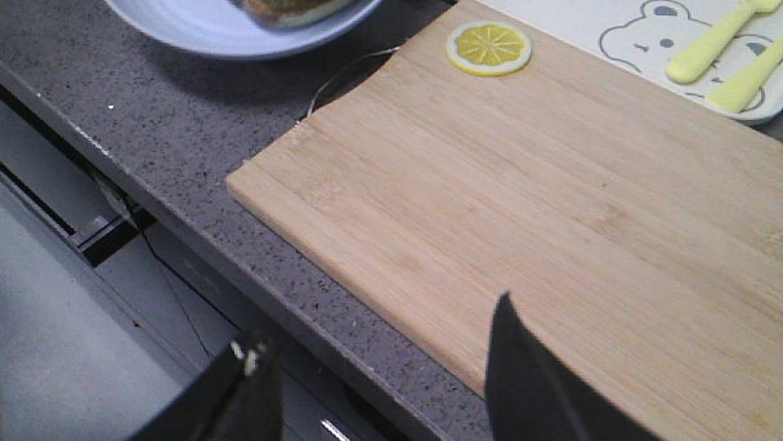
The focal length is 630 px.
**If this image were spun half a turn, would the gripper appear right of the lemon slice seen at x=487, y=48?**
yes

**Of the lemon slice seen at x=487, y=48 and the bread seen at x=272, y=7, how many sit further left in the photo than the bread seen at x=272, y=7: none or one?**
none

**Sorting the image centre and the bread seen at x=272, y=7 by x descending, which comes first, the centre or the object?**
the centre

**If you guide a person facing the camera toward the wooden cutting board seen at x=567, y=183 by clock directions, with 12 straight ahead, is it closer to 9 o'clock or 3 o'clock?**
9 o'clock

